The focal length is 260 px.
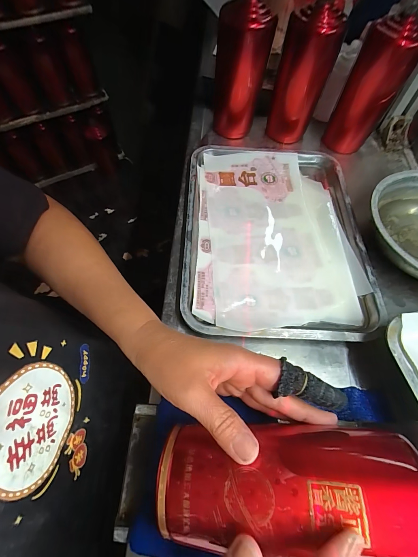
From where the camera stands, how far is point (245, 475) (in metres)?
0.162

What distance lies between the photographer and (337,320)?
1.112 feet

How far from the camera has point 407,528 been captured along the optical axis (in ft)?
0.491

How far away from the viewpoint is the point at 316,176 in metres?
0.481

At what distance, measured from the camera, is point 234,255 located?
381mm

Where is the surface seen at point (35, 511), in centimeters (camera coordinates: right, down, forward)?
(-12.5, 16.8, 17.6)

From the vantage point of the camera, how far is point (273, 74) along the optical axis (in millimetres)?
622

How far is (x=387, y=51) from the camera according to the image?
1.393 ft

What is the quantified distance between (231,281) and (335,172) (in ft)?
0.960

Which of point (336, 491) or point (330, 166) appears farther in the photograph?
point (330, 166)

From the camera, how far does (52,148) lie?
956mm

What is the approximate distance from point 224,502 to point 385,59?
610 mm

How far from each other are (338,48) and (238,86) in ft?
0.521

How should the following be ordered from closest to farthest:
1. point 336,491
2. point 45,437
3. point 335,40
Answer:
1. point 336,491
2. point 45,437
3. point 335,40

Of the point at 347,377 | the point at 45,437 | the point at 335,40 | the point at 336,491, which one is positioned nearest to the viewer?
the point at 336,491

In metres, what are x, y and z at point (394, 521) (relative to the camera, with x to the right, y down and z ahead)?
(0.110, 0.144, 0.152)

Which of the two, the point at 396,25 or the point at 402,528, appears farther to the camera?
the point at 396,25

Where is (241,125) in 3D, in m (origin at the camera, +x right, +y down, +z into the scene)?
(0.062, -0.296, 0.528)

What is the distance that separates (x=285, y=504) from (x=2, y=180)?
0.342 m

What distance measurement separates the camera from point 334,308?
0.347m

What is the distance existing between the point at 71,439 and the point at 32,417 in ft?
0.176

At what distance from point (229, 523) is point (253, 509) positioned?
0.018 meters

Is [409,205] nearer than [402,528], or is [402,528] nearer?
[402,528]
